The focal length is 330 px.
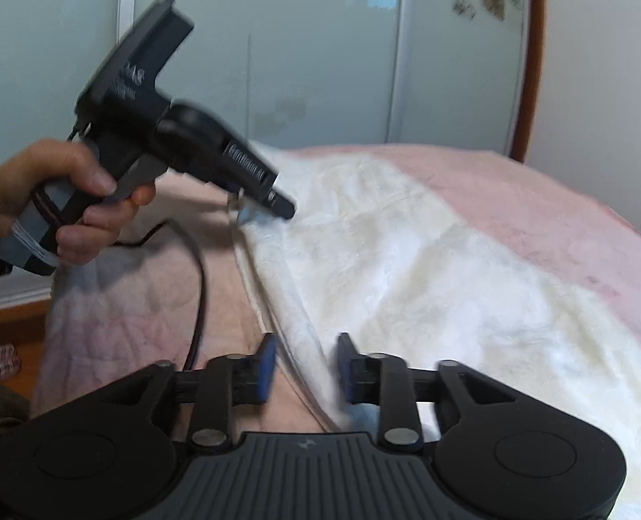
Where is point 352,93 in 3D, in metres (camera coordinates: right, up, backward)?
(0.094, 0.481, -0.856)

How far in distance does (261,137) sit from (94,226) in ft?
2.346

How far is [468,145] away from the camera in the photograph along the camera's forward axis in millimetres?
1195

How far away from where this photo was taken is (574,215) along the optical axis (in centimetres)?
43.6

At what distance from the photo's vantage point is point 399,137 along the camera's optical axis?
1.022 m

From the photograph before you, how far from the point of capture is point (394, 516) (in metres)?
0.041

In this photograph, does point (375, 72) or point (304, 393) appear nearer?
point (304, 393)

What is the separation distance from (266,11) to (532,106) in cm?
124.3

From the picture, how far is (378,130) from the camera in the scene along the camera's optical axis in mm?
966

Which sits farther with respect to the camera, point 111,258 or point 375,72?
point 375,72

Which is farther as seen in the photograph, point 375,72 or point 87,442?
point 375,72

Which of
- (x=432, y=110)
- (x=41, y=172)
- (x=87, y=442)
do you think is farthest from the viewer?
(x=432, y=110)

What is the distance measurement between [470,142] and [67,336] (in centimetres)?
140.4

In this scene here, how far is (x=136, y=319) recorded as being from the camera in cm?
18.0

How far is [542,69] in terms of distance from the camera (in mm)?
1060

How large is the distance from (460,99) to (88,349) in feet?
4.257

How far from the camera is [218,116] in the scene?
2.414 ft

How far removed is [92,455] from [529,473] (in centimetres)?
8.5

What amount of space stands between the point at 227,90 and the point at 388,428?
2.714 ft

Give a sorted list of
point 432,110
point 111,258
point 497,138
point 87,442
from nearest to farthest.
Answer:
point 87,442
point 111,258
point 432,110
point 497,138

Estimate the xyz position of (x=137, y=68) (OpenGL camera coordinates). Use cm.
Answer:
(-10.4, 11.1, -14.2)

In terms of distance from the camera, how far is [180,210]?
0.302m

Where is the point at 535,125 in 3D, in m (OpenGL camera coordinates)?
(1.015, 0.635, -1.199)
